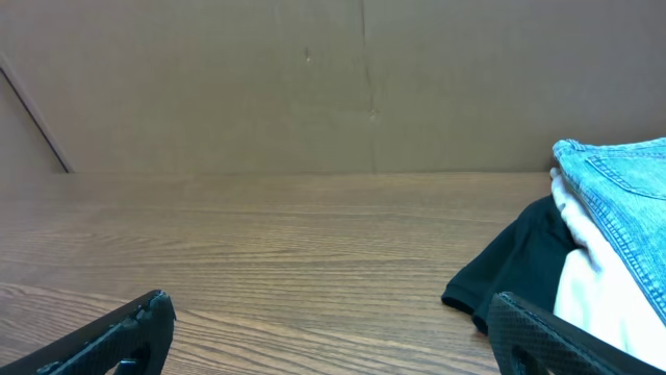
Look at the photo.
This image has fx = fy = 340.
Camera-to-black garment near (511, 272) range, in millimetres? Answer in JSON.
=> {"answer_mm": 333}
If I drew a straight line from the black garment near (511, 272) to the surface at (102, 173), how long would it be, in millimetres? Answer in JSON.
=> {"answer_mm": 943}
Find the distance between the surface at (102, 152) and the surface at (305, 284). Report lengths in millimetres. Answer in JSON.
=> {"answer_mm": 722}
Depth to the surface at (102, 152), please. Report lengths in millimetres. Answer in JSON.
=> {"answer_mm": 829}
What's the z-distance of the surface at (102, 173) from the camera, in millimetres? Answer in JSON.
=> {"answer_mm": 866}
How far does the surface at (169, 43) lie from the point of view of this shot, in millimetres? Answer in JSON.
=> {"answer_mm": 629}
